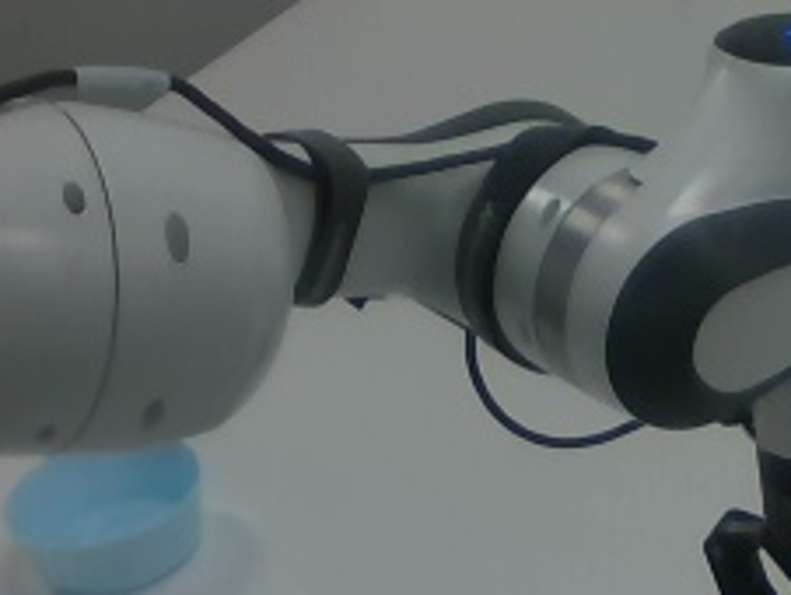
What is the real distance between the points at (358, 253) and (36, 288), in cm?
22.8
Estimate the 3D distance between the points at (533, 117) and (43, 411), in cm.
30.1
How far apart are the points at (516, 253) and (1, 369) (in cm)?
25.5
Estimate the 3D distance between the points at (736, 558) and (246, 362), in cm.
38.3
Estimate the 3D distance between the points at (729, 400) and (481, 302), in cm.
11.0
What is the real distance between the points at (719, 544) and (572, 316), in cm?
22.6
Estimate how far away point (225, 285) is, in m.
0.643
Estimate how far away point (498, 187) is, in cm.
83.3
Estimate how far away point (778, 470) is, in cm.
91.4
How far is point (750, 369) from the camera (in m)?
0.802
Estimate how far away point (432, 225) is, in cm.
84.4
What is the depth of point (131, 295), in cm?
62.0
